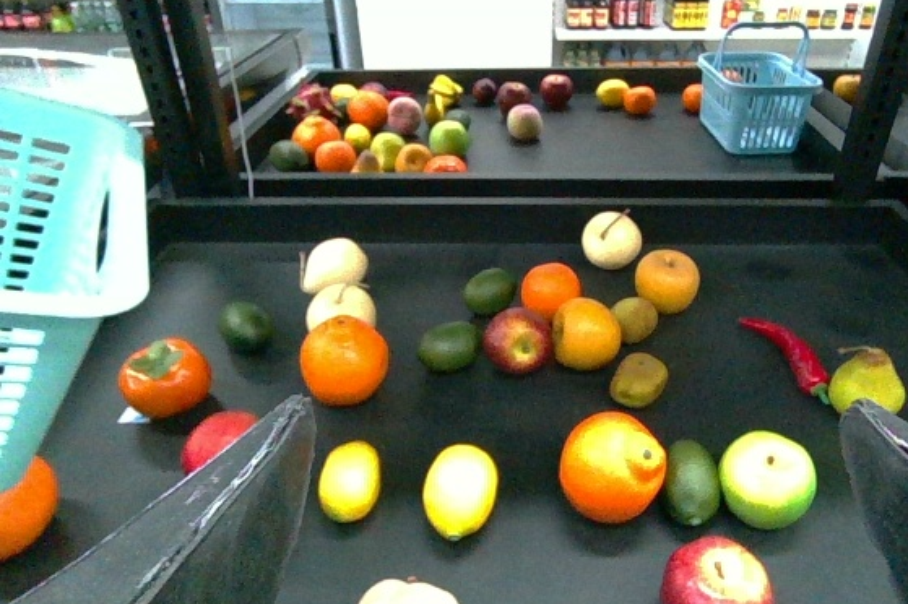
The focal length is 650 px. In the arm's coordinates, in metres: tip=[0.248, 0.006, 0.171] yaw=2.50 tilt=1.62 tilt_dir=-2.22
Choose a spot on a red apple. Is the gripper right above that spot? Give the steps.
Red apple: pixel (715, 595)
Where the gripper would land: below the picture
Gap right in the picture ≈ 0.124 m
Gap up in the picture ≈ 0.230 m
Picture right, in the arm's axes = (cos(yaw), sin(yaw)) = (cos(2.50), sin(2.50)) = (-0.801, 0.598)
Picture up, in the arm's axes = (-sin(yaw), cos(yaw)) = (-0.598, -0.801)
Move = gap right × picture right + gap up × picture up = 0.124 × (-0.801, 0.598) + 0.230 × (-0.598, -0.801) = (-0.237, -0.110) m
Target = tip + move = (0.248, 0.006) + (-0.237, -0.110) = (0.011, -0.104) m
Distance to move = √((-0.237)² + (-0.110)²) = 0.261 m
Lined up (within 0.02 m)? 0.261 ≥ 0.02, so no
